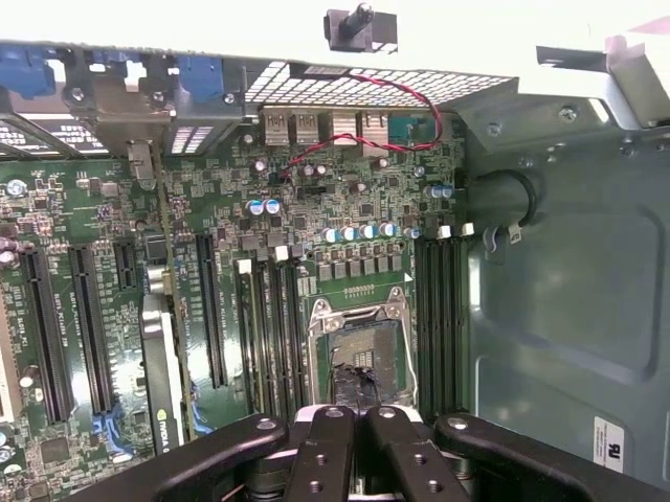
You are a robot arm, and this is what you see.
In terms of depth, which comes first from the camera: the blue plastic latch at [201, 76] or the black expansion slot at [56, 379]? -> blue plastic latch
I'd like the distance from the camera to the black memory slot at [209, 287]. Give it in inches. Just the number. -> 9.2
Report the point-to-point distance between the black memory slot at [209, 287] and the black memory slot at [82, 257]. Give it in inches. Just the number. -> 2.6
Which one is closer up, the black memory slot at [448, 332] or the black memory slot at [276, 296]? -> black memory slot at [276, 296]
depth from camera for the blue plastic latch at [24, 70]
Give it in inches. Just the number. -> 3.8
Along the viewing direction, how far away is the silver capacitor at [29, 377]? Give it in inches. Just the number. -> 7.9
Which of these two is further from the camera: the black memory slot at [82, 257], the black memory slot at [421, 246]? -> black memory slot at [421, 246]
